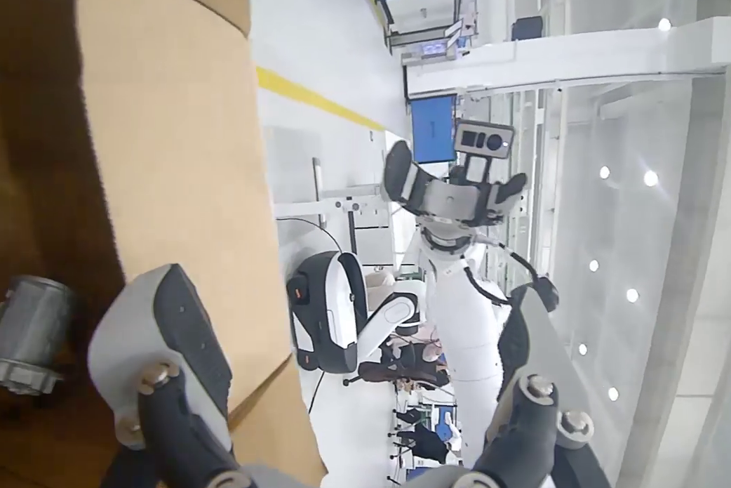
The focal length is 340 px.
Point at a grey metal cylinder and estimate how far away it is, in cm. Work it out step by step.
Location: (24, 339)
Edge pixels: (7, 389), (33, 276)
Span in pixels = sqrt((33 - 7)^2 + (389 - 276)^2) = 116 px
Physical span ≈ 6.7 cm
Distance from the camera = focal length * physical span / span in pixels = 340 * 6.7 / 116 = 19.6 cm
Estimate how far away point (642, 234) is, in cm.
599.2
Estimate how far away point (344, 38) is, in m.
3.038
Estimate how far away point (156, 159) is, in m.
0.151
